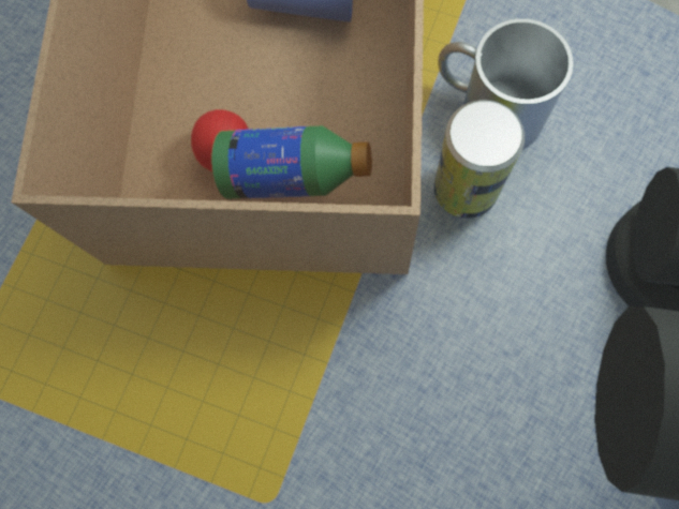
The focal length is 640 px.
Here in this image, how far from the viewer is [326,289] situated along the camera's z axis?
62.3 cm

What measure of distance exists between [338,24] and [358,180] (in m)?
0.186

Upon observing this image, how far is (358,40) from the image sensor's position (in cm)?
69.7

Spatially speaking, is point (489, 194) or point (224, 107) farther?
point (224, 107)

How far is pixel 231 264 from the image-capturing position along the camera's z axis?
617mm

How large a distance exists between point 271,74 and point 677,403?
53.4cm

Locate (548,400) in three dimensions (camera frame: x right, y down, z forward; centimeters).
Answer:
(19.4, 13.5, 58.2)

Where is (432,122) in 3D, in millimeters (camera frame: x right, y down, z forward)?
(98, -138, 669)

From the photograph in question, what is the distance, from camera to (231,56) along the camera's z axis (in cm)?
70.0

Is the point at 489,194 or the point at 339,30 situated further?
the point at 339,30

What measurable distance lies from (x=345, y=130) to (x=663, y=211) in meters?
0.315

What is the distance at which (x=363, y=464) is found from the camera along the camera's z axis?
1.888ft

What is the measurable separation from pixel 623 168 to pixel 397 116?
23.8 centimetres

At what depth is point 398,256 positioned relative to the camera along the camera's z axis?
56.5 centimetres

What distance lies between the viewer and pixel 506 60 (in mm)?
638

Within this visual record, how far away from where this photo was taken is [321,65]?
2.266 feet
